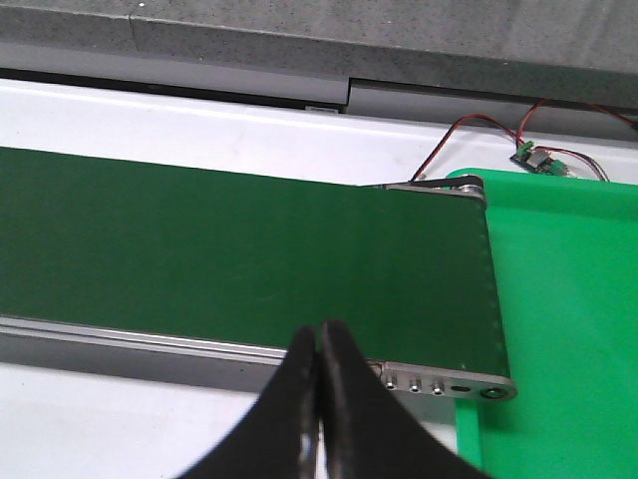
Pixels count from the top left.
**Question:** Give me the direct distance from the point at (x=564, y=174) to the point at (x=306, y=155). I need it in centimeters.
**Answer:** about 26.0 centimeters

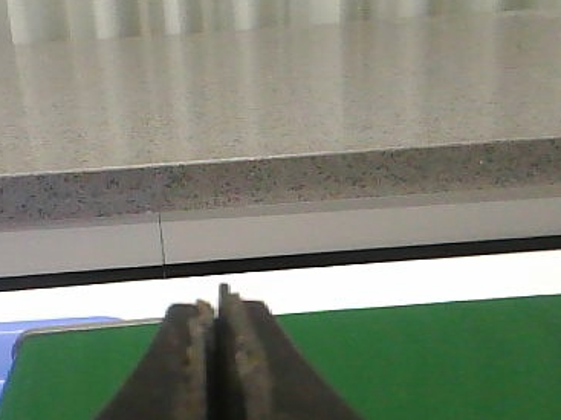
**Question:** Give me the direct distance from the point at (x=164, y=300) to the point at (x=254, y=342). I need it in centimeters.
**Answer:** about 46.1 centimeters

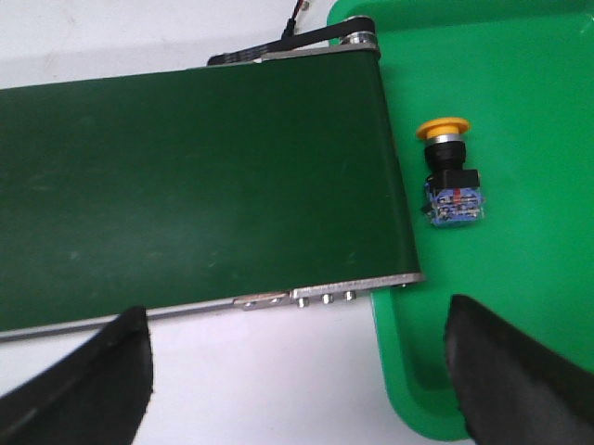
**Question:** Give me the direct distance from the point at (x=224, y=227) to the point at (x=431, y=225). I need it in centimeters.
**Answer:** about 16.1 centimeters

